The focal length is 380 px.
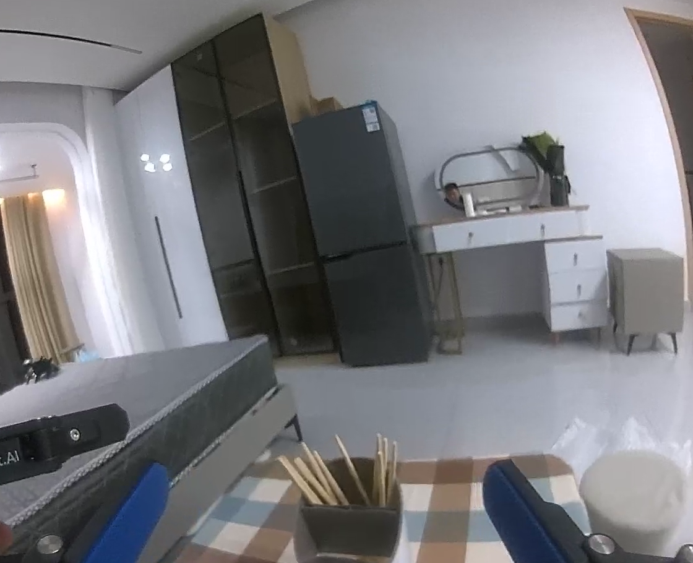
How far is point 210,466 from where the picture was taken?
0.92m

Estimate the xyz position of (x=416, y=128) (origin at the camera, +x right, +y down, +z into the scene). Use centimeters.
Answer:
(45.2, -100.2, 230.7)

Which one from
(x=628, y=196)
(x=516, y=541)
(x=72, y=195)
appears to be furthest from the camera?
(x=72, y=195)

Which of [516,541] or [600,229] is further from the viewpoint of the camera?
[600,229]

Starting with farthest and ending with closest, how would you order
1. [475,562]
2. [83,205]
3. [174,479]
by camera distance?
[83,205] → [174,479] → [475,562]

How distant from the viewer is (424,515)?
46.4 cm

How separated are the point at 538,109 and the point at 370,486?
7.938ft

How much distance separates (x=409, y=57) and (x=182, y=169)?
5.590 feet

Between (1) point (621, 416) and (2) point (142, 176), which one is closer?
(1) point (621, 416)

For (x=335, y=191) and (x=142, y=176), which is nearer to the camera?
(x=335, y=191)

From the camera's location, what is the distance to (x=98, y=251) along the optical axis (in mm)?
2535

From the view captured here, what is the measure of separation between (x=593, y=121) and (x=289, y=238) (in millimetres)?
2070

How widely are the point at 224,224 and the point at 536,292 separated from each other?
6.783 feet

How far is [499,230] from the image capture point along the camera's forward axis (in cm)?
183.0

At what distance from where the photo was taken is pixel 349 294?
2084 mm

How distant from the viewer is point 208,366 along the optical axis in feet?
3.81

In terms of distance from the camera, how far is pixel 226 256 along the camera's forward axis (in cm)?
242.0

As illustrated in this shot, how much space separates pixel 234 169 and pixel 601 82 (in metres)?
2.45

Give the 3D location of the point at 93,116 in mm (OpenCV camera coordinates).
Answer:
(-1958, -1442, 2373)

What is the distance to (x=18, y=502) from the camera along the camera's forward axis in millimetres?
453

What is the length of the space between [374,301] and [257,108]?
138.7 centimetres

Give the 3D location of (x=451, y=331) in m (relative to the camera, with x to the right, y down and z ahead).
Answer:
(0.665, 0.301, 2.342)

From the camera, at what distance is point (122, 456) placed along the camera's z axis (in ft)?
2.23
